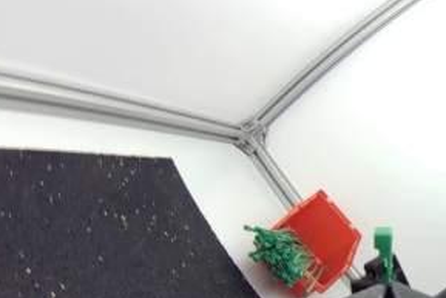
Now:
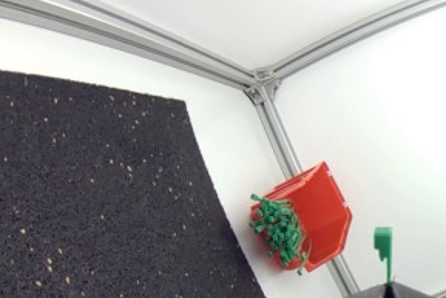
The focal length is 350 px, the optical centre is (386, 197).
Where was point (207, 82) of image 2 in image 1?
[195, 141]
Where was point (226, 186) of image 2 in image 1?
[224, 227]
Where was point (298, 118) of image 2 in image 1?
[292, 157]
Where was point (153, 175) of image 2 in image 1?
[147, 222]
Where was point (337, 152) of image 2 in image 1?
[335, 179]
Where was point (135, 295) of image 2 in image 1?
out of view
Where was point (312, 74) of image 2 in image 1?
[295, 113]
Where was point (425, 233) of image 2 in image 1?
[440, 237]
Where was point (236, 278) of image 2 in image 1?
out of view
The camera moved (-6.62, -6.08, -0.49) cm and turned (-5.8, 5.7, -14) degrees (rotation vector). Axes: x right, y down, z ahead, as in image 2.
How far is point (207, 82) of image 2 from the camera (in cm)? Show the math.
Match in image 1: (195, 141)
Lens distortion: too large to triangulate
Estimated depth: about 61.8 cm
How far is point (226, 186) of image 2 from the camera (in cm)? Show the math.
Match in image 1: (224, 227)
Lens distortion: too large to triangulate
Estimated depth: about 55.4 cm
